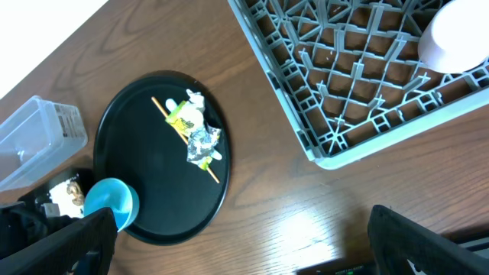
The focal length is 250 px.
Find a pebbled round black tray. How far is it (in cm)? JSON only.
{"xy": [140, 148], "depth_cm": 56.5}
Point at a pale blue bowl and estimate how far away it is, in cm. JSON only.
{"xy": [111, 194], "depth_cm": 55.0}
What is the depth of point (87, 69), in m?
0.63
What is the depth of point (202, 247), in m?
0.51
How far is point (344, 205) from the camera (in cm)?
41.0
